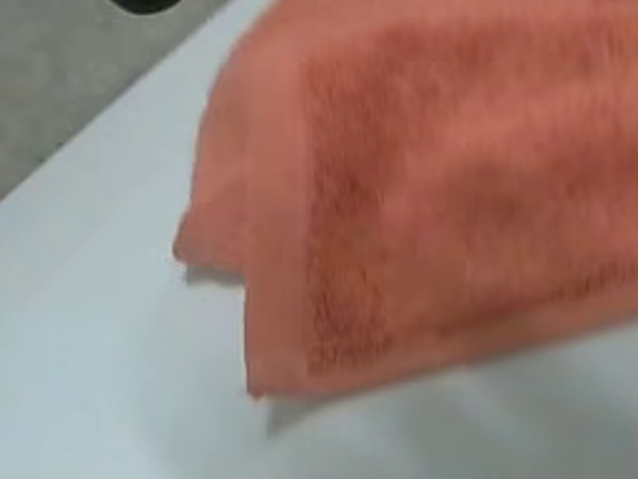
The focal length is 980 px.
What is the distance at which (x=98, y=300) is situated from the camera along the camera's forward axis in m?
0.396

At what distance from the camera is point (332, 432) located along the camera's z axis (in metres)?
0.251

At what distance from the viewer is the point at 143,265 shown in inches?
15.63

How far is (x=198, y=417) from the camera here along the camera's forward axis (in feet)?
0.963

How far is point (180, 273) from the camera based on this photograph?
1.217 feet

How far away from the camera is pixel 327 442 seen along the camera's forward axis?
0.250 m

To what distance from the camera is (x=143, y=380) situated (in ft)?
1.081

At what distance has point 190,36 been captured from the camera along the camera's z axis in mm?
619
